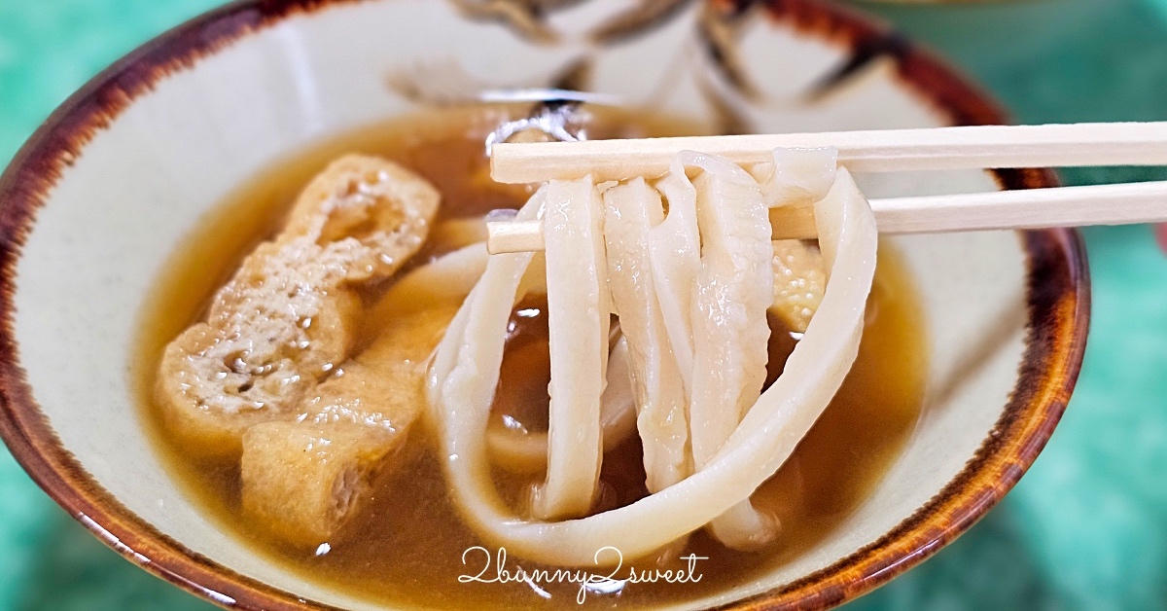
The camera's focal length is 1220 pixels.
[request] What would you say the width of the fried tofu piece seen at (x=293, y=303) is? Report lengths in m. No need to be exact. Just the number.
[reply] 0.02
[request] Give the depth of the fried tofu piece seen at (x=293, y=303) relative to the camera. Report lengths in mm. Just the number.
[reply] 203
